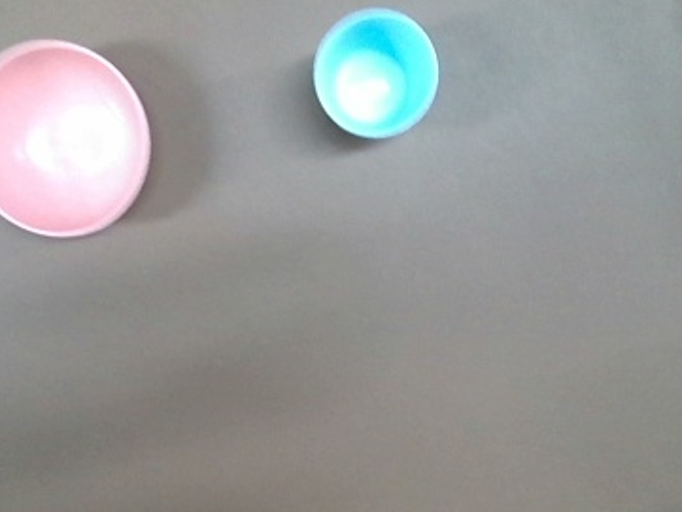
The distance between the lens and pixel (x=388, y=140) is 55.6 cm.
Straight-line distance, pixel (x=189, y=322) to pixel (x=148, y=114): 16.3 cm.
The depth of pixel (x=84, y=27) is 54.4 cm.
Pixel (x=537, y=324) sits 57.3 cm from the camera.
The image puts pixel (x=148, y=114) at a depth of 55.3 cm.
